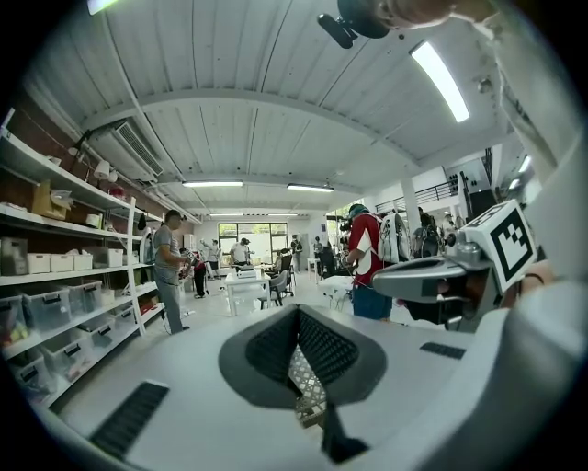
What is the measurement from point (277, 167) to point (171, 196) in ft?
10.669

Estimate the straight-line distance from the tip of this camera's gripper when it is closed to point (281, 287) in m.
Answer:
2.013

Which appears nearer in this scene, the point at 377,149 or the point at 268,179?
the point at 377,149

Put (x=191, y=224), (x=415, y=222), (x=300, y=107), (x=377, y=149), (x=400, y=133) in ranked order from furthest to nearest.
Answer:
(x=191, y=224) > (x=415, y=222) > (x=377, y=149) > (x=400, y=133) > (x=300, y=107)

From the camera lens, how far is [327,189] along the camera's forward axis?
10.290 ft

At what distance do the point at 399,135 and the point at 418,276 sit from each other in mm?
2830

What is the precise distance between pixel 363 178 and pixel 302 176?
1.627 m

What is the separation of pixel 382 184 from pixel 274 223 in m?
3.662

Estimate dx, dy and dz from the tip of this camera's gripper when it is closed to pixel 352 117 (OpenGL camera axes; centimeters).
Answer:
(82.1, 166.7, -135.7)

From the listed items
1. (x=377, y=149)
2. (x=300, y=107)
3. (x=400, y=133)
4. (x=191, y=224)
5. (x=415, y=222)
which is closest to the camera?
(x=300, y=107)

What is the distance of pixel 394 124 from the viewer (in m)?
1.459

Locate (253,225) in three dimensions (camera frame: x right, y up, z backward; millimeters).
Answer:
(-1332, 304, -4631)

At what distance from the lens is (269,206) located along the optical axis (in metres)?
4.538

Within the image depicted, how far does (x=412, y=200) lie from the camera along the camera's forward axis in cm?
245.4

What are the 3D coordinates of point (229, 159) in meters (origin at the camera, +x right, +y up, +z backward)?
(-1.186, 1.424, -2.298)

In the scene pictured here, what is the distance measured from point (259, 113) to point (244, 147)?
0.734 meters

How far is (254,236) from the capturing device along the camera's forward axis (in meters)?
4.609

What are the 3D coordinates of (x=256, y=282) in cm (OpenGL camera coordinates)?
(-45.8, -63.0, -171.7)

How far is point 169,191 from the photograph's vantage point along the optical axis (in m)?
2.933

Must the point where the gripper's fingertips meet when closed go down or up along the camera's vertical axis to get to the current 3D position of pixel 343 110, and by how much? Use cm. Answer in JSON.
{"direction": "up", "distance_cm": 166.6}

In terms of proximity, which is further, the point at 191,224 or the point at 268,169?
the point at 191,224

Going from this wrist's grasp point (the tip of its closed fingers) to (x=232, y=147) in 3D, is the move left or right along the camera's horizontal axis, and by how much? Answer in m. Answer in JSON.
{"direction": "left", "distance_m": 1.003}

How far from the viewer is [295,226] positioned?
15.708 feet

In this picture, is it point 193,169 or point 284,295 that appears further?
point 284,295

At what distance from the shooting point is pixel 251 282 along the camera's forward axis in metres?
1.690

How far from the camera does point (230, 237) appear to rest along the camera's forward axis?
4.601 metres

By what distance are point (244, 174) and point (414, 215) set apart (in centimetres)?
390.4
